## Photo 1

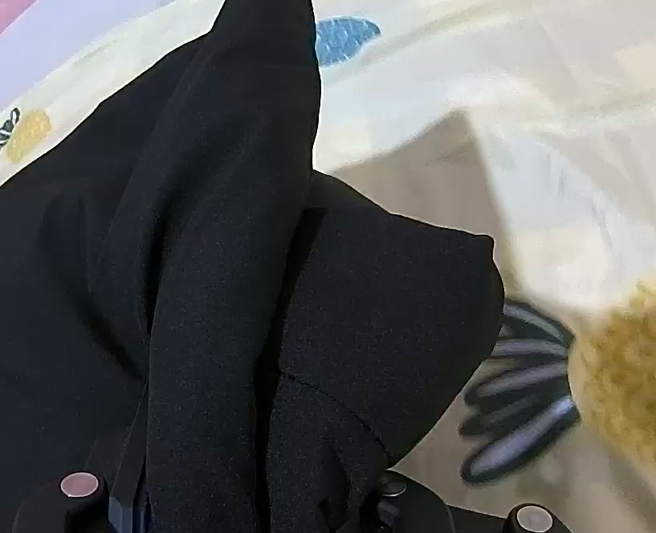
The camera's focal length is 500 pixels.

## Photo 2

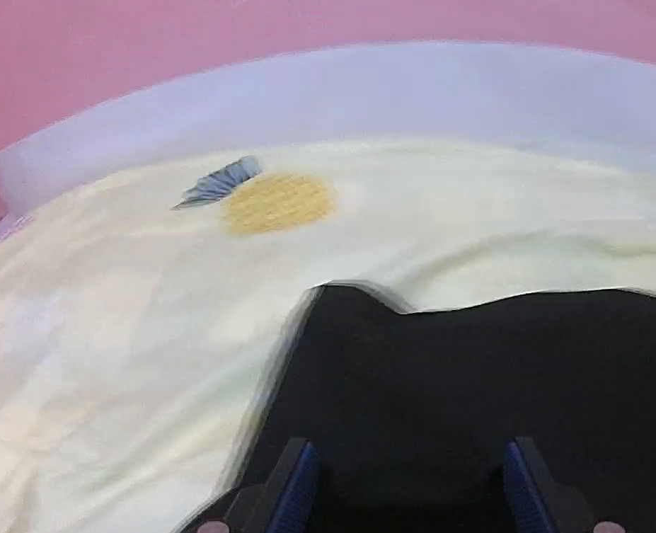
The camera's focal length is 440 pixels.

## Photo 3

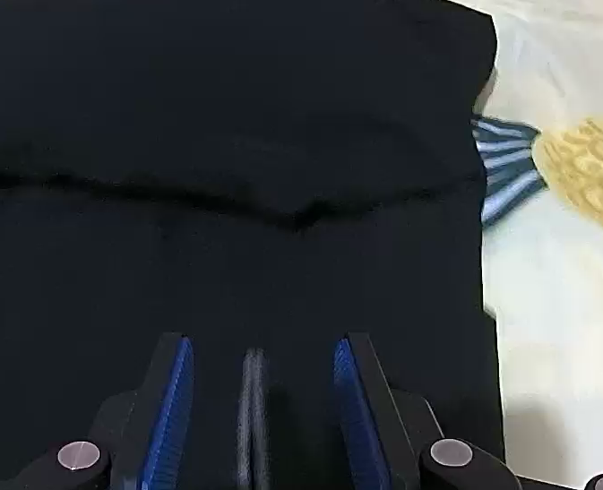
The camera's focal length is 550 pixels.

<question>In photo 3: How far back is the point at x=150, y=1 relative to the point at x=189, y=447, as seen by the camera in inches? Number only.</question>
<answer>3.8</answer>
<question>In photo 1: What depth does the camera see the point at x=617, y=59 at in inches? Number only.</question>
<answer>11.1</answer>
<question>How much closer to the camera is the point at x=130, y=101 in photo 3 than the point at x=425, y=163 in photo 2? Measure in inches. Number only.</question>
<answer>8.0</answer>
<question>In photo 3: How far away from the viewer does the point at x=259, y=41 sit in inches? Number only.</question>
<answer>10.4</answer>
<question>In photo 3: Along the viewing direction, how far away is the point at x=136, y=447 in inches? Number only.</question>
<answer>2.9</answer>
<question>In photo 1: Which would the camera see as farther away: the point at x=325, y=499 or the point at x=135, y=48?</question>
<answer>point at x=135, y=48</answer>
